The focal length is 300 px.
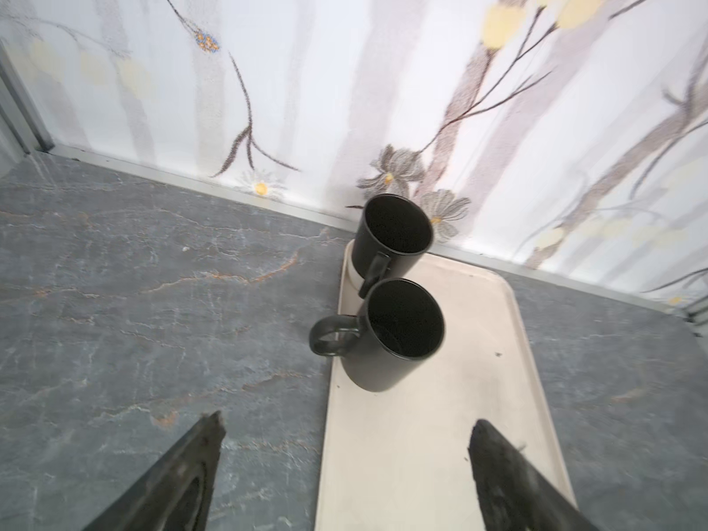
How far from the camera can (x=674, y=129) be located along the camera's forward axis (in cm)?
38.4

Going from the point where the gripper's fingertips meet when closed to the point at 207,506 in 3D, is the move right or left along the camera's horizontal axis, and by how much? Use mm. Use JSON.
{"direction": "left", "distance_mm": 40}

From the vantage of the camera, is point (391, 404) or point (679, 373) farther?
point (679, 373)

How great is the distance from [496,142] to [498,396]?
0.31 m

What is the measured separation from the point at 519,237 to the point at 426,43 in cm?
33.8

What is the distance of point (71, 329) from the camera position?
0.914 ft

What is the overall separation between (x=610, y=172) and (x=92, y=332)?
2.179ft

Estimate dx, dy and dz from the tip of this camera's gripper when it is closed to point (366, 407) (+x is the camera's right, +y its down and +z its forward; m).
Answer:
(0.017, 0.091, 0.222)

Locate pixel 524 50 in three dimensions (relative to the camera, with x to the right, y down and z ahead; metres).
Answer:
(0.186, -0.220, 0.327)

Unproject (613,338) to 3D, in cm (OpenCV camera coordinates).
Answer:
(41.9, 11.0, 49.4)

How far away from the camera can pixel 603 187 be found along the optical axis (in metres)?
0.45

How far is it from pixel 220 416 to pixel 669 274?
78.7 cm

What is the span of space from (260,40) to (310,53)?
0.06m

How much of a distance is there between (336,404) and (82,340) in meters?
0.25

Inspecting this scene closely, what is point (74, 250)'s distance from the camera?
32.0 cm

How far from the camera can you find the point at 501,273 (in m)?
0.51

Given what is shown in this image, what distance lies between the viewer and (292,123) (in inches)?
15.39

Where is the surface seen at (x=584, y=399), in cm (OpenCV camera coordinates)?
(30.9, 16.8, 41.0)

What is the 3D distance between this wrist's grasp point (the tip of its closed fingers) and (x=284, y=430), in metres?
0.23

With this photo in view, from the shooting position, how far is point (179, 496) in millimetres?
73

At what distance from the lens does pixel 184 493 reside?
0.250ft

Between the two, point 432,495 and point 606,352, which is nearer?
point 432,495

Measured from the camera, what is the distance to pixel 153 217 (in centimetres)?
37.3

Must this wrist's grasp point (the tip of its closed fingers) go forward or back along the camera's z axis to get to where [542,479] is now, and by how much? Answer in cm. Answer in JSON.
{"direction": "back", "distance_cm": 2.4}

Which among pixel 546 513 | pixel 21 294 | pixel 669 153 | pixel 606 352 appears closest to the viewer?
pixel 546 513

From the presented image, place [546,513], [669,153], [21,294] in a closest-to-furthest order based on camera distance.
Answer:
[546,513] < [21,294] < [669,153]

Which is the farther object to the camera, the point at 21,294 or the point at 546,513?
the point at 21,294
